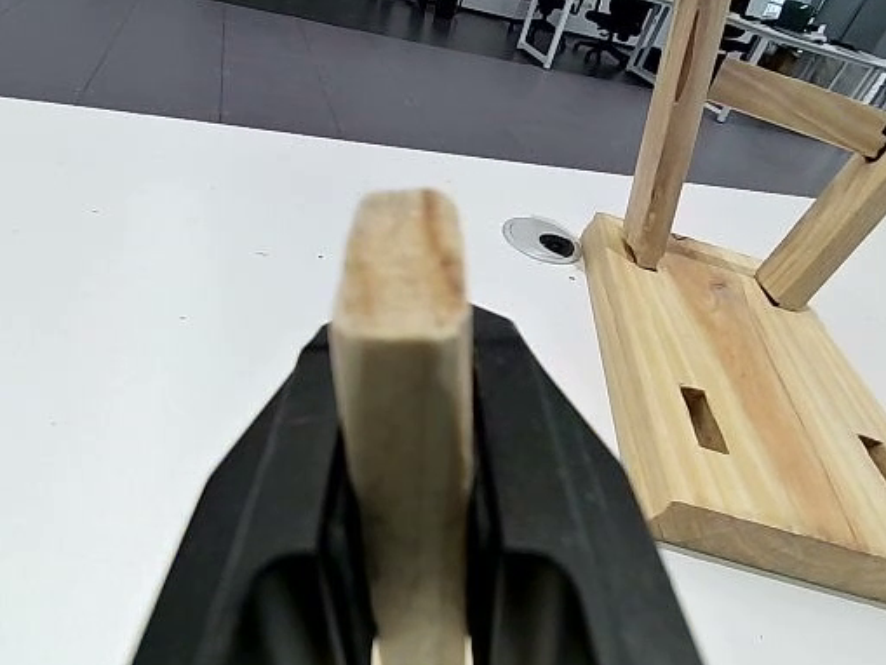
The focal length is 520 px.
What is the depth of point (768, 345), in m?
0.314
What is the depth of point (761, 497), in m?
0.210
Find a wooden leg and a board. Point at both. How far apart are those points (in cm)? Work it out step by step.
Wooden leg: pixel (679, 134), depth ≈ 31.6 cm
Board: pixel (765, 460), depth ≈ 22.9 cm
Gap in the image plane ≈ 17.0 cm
Depth gap = 31.6 - 22.9 = 8.7 cm
Straight-line distance = √(gap in the image plane² + depth gap²) = √(17.0² + 8.7²) = 19.1 cm
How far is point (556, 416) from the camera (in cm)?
6.6
